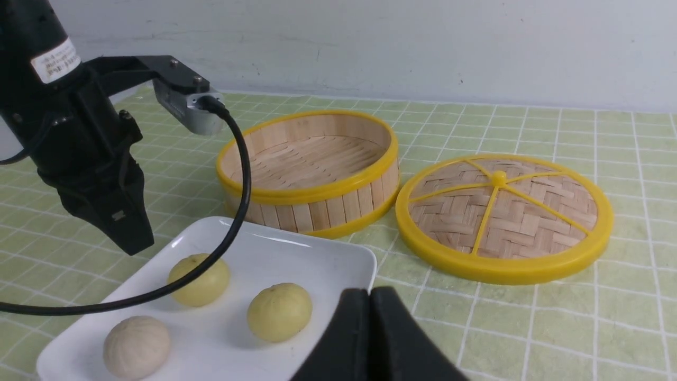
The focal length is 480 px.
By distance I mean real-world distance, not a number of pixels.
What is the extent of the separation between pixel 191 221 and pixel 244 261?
0.454 ft

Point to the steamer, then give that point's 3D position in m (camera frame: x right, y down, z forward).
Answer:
[309, 169], at (-0.049, -0.039, 0.606)

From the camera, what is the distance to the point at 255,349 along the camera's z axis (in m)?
0.405

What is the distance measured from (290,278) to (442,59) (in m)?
0.473

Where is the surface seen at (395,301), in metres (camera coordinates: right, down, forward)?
(0.010, 0.022, 0.105)

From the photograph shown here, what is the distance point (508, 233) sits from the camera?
0.465 metres

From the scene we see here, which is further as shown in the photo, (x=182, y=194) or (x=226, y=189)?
(x=182, y=194)

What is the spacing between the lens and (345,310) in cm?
10.1

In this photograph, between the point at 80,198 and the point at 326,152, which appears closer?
the point at 80,198

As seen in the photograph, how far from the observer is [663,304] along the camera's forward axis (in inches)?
15.84

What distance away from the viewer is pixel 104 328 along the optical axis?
1.436ft

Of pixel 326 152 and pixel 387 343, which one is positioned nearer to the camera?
pixel 387 343

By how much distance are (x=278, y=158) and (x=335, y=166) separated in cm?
7.9

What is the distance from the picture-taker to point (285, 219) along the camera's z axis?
1.677 ft

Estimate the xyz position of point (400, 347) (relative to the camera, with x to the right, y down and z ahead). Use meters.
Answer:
(0.009, 0.026, 0.086)

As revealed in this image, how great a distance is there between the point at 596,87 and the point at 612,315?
0.427 m

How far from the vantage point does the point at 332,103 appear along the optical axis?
2.856ft

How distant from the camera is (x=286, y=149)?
2.123 feet
